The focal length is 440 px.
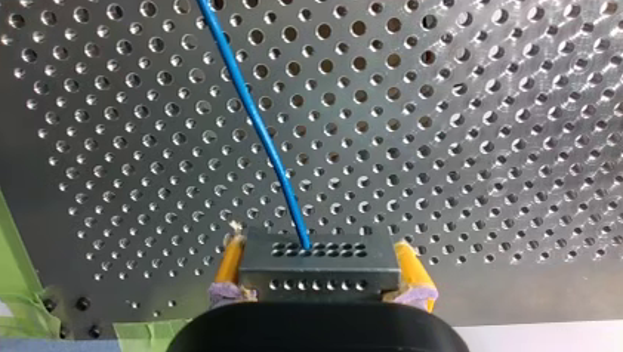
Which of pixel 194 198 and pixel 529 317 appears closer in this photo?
pixel 194 198

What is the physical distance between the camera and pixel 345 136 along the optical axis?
0.955 feet

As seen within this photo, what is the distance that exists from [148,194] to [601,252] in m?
0.330

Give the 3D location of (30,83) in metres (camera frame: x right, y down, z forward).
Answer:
(-0.177, -0.058, 0.284)

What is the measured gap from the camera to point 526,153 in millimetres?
292

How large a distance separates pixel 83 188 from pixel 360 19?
8.67 inches

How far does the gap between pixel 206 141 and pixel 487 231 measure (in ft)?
0.680

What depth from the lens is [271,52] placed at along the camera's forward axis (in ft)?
0.893

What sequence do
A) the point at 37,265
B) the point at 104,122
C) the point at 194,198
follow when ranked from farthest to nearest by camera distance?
1. the point at 37,265
2. the point at 194,198
3. the point at 104,122

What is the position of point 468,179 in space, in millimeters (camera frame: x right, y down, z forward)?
(106, 3, 302)

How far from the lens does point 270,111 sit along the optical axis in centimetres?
28.6

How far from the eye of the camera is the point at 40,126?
0.972ft

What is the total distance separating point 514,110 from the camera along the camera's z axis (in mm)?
279

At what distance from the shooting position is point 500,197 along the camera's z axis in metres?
0.306

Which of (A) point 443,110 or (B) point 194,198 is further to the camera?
(B) point 194,198

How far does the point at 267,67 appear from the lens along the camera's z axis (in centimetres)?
27.4

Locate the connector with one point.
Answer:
(317,255)

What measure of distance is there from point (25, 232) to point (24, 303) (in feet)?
0.247
